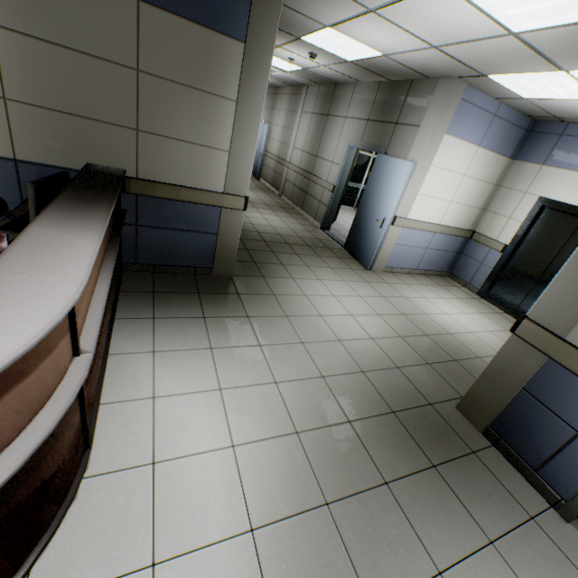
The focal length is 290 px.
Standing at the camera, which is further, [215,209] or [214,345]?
[215,209]

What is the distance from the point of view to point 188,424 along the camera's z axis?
81.4 inches

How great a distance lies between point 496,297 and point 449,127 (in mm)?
3493

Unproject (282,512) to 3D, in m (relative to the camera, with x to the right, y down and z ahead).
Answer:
(-0.04, 1.34, 1.74)

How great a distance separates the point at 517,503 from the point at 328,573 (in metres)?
1.64

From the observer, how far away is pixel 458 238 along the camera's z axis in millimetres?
6316

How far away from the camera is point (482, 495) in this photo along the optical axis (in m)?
2.17

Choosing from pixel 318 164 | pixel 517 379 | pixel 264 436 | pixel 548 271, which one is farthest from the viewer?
pixel 318 164

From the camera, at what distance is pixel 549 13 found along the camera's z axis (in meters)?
2.31

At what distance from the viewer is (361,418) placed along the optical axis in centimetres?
251

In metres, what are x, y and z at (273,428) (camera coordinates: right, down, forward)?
(-0.12, 1.07, 2.21)

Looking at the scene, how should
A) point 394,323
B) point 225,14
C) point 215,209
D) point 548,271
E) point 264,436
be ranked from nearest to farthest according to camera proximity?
point 264,436 → point 225,14 → point 215,209 → point 394,323 → point 548,271

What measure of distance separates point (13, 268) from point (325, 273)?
4.33 metres

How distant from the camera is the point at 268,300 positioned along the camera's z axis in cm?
383

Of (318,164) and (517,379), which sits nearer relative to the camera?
(517,379)

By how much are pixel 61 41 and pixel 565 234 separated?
7260 millimetres

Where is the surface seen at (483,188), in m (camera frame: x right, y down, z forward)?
(3.90, -2.02, 5.79)

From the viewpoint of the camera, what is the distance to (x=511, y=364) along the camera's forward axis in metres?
2.49

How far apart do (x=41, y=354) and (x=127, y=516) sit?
1074 mm

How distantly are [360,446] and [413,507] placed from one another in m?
0.48

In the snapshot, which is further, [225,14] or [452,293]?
[452,293]

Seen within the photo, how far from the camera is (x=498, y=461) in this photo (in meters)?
2.47

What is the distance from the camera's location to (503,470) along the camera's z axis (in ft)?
7.89
